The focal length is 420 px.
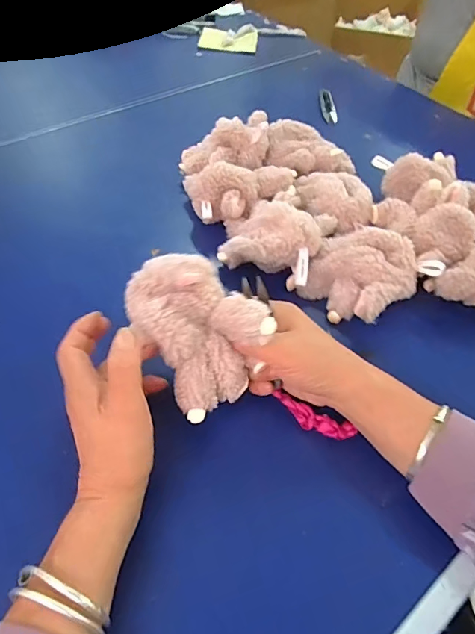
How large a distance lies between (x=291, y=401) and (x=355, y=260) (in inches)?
6.48

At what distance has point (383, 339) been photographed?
17.85 inches

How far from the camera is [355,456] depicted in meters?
0.363

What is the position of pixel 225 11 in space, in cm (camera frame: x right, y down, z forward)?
(-2.7, -72.3, 100.0)

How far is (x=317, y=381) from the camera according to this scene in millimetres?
339

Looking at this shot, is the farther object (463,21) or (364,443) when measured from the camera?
(463,21)

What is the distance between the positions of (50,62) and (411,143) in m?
0.726

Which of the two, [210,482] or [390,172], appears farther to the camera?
[390,172]

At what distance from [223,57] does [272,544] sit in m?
0.881

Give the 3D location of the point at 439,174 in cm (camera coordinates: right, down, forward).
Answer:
(24.8, -17.5, 51.7)

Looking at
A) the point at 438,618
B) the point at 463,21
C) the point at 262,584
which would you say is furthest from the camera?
the point at 463,21

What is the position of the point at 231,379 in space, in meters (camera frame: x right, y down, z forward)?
(-0.005, 0.052, 0.349)

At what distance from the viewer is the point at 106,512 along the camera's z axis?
0.914 ft

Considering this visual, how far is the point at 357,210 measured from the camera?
1.583 ft

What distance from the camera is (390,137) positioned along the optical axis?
800 millimetres

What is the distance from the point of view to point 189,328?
1.049ft

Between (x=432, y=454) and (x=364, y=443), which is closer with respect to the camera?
(x=432, y=454)

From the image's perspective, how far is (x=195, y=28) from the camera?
0.900 m

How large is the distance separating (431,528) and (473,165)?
2.178 ft

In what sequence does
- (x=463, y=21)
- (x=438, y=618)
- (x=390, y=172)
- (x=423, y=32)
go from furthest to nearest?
(x=423, y=32), (x=463, y=21), (x=390, y=172), (x=438, y=618)

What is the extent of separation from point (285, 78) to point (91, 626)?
89.5 cm

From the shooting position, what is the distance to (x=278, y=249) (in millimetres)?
441

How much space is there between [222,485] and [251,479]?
0.084ft
